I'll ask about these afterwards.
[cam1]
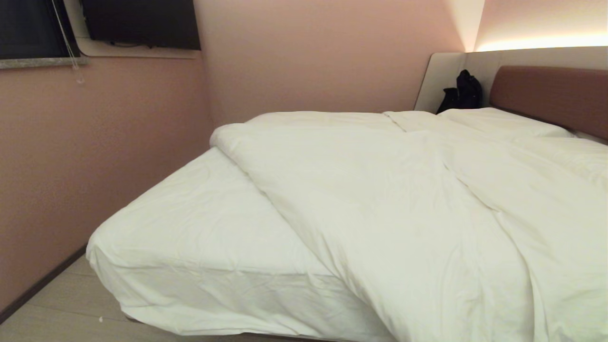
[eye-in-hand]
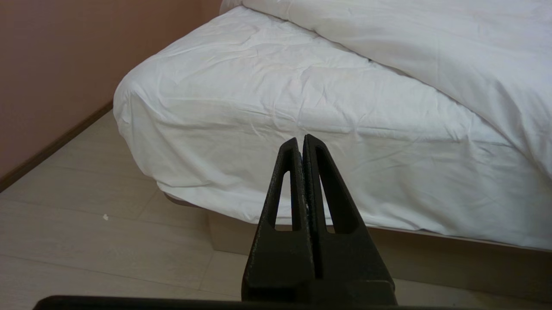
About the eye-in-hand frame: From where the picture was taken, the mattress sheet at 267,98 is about 0.518 metres away.
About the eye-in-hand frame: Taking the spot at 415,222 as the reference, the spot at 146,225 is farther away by 0.387 metres.
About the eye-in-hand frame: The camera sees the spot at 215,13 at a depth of 2.553 metres.
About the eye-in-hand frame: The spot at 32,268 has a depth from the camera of 0.814 metres.
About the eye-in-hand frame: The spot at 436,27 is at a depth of 0.604 metres.
